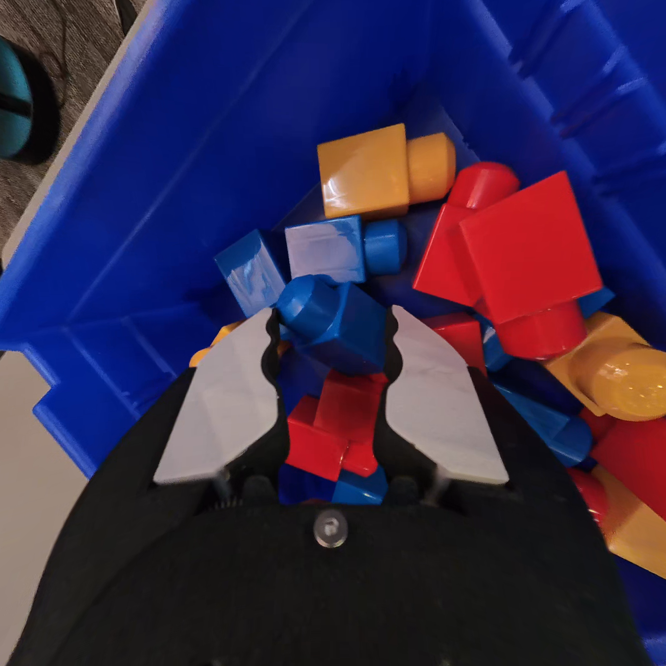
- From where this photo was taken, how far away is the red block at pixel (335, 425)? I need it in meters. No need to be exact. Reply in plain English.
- About 0.15 meters from the camera.
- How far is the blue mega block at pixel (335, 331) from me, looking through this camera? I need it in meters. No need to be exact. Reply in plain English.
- About 0.12 meters.
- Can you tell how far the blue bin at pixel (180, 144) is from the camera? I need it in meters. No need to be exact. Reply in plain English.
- Roughly 0.09 meters.
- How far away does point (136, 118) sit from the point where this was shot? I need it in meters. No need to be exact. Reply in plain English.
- 0.08 meters.
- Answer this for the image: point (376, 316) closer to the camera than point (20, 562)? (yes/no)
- yes
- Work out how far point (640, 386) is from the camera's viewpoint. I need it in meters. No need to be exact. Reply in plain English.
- Looks like 0.09 meters.
